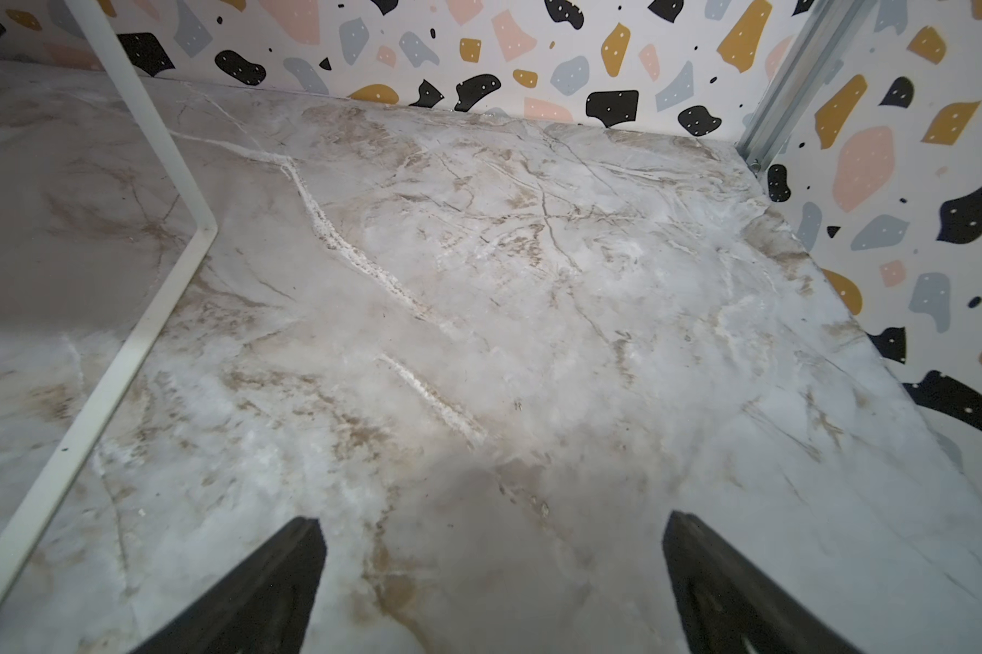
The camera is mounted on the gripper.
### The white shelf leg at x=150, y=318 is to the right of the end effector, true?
No.

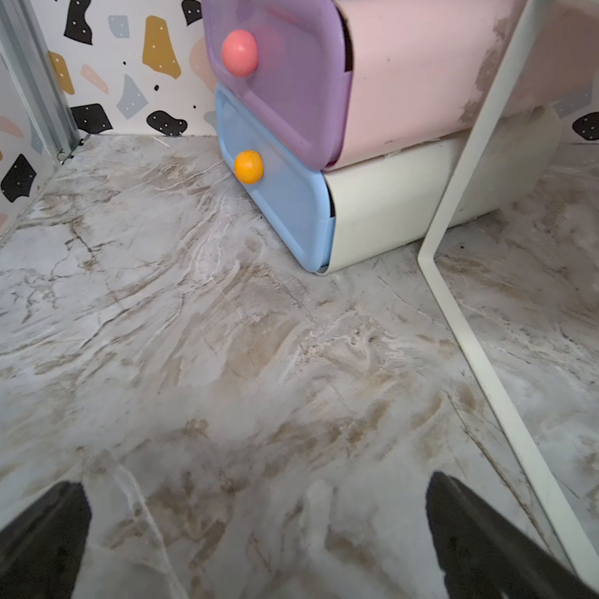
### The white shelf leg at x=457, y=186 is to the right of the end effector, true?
Yes.

